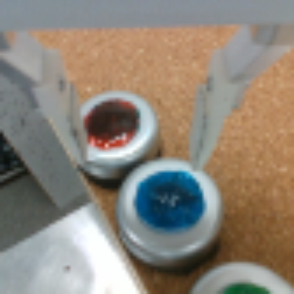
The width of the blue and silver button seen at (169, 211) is 0.065 m.
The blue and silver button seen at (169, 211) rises 0.047 m from the work surface.
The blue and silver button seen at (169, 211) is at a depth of 0.220 m.
